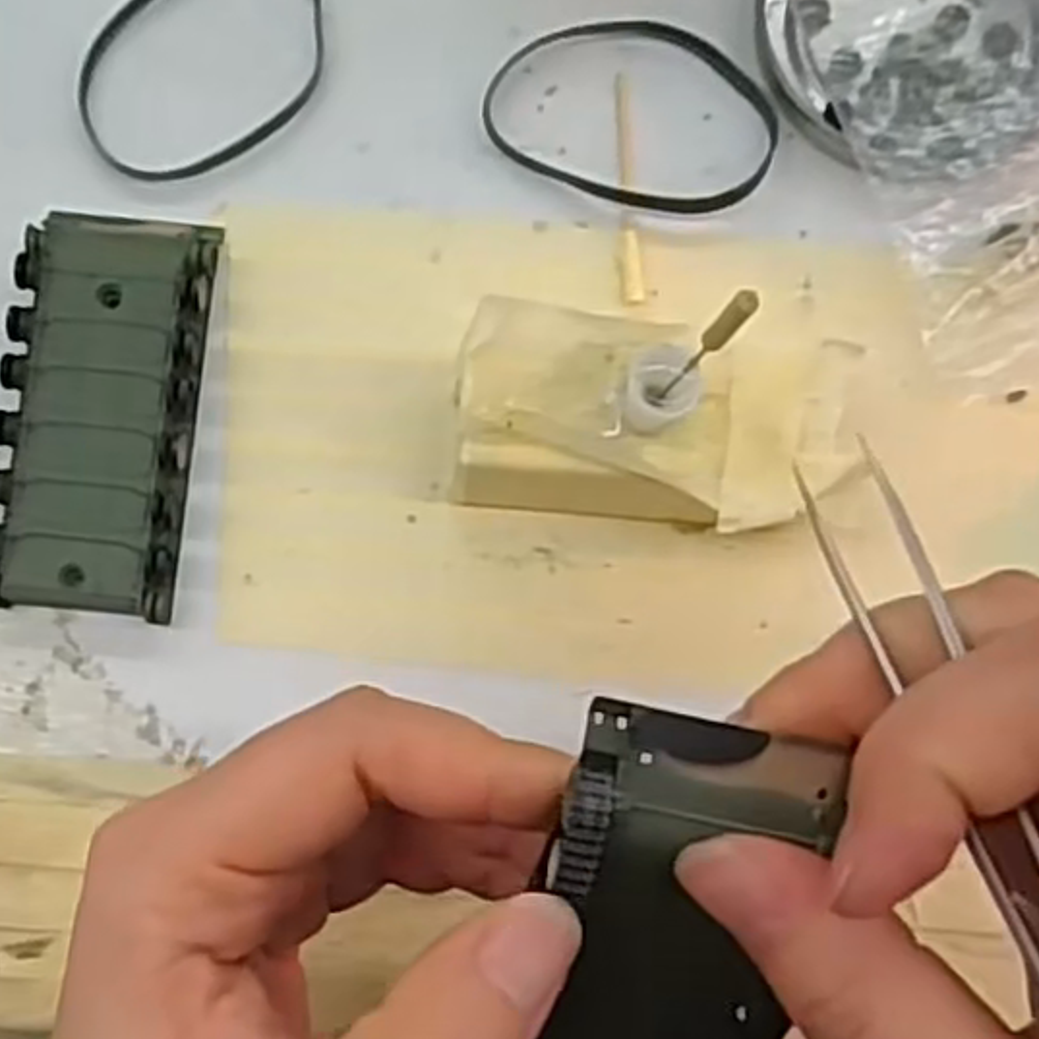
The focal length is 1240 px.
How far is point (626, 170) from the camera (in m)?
0.296
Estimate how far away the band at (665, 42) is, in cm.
30.1
